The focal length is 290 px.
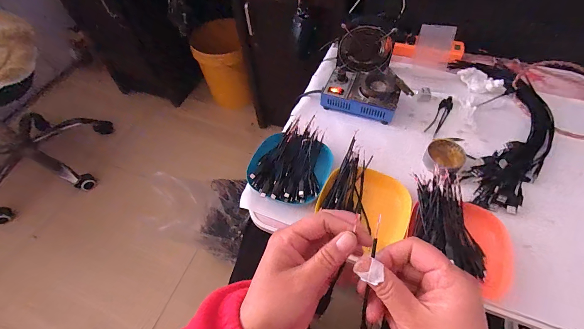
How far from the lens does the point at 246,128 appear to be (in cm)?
149.5

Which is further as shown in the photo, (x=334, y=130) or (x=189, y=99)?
(x=189, y=99)

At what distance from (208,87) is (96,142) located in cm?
53.4

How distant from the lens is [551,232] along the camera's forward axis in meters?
0.451

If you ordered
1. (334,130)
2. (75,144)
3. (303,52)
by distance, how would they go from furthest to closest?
(75,144) > (303,52) > (334,130)

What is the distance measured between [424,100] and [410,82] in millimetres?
60

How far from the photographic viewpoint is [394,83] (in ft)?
1.923

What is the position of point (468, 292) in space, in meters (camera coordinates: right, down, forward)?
(0.126, 0.091, 0.210)

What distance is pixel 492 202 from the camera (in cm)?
47.7

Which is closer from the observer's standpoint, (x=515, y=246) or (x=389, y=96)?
(x=515, y=246)

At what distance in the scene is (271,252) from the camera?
0.254m

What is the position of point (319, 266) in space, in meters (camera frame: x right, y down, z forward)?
(0.023, 0.083, 0.240)

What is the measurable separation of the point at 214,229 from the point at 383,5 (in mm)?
751

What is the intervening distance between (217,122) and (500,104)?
118.2 cm

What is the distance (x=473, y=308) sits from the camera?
0.207 meters

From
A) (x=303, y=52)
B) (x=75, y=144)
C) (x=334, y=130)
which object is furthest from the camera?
(x=75, y=144)

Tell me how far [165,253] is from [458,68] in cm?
158.1

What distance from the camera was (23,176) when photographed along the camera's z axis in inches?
43.88

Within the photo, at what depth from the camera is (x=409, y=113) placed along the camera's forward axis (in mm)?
611

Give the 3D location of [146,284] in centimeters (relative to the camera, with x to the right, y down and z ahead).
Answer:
(-78.6, 64.8, 159.3)

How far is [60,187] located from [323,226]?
1.345 metres

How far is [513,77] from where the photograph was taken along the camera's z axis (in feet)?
2.100
